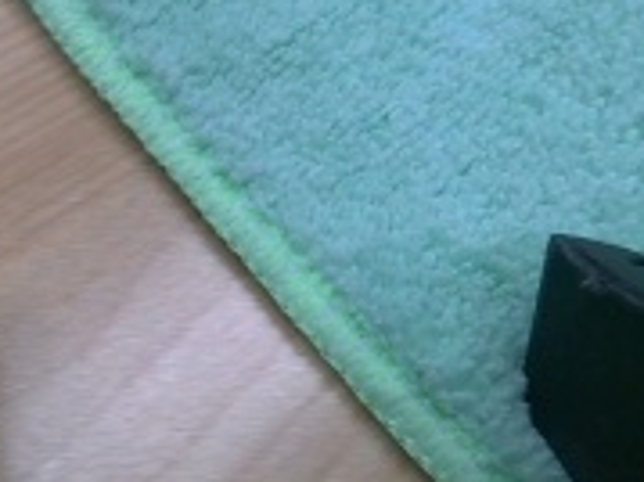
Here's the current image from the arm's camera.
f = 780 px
Does point (581, 383) fall at a range of less than 4.8 cm from the camera? Yes or no?
Answer:
no
Is the cloth seen at (545, 80) nearer the camera than point (217, 232) is? Yes or no?
Answer:
no
distance from camera to point (343, 228) (cm)?
Answer:
12.0 cm
I need to know: is point (44, 73) over 30 cm from the camera? Yes or no?
Answer:
no
From where this photo was taken, how far away is point (534, 278) (cm)?
Answer:
12.0 cm
What's the z-distance of point (329, 19) from the camera (cm)?
Answer:
14.0 cm
Point (16, 34) closer than 20 cm to the lens? Yes or no?
Answer:
yes
